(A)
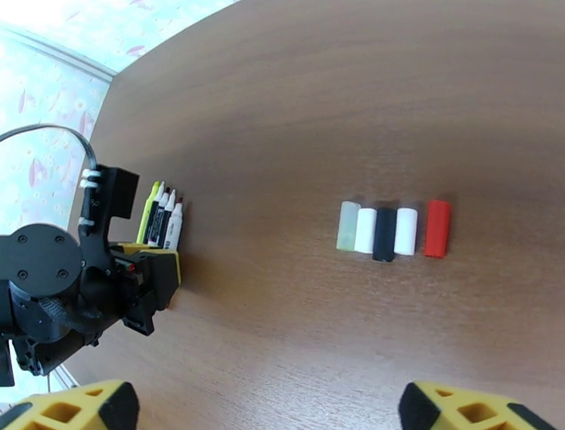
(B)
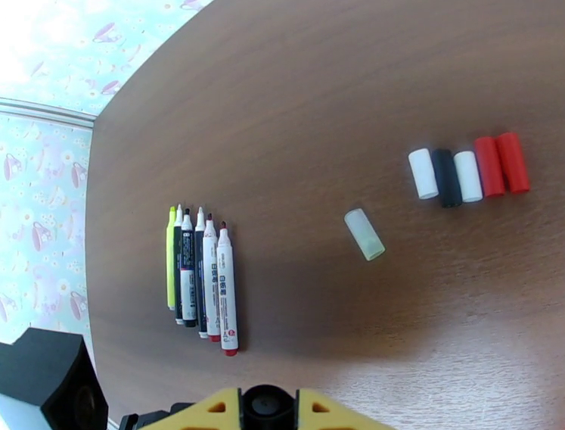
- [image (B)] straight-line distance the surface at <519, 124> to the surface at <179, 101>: 41 cm
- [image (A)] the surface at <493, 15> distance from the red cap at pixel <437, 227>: 24 cm
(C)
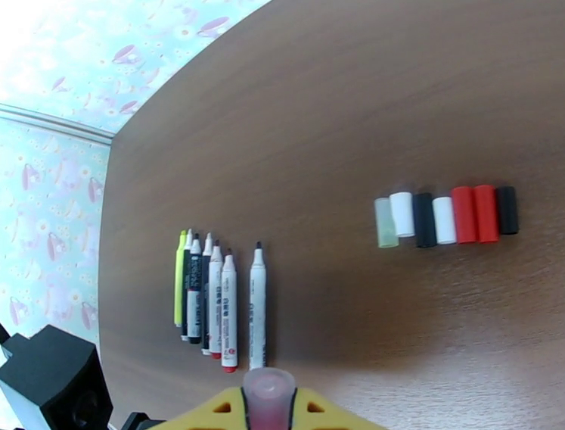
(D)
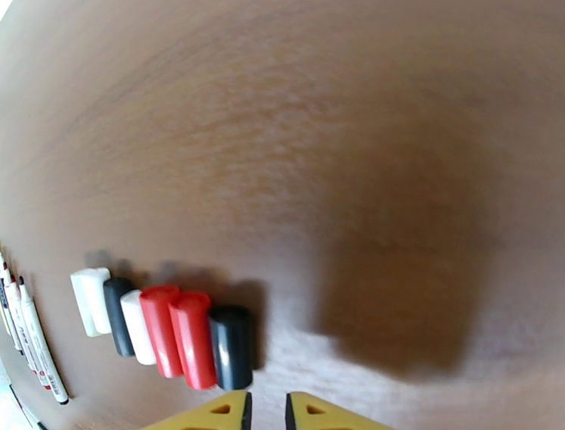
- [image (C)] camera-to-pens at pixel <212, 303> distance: 33 cm
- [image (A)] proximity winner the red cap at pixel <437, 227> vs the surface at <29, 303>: The surface at <29, 303>
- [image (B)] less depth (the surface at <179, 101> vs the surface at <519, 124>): The surface at <519, 124>
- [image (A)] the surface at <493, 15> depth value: 21 cm
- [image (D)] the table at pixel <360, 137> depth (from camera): 9 cm
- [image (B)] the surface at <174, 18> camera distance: 46 cm
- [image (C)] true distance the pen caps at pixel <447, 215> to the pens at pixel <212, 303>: 25 cm
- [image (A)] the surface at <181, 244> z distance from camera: 35 cm
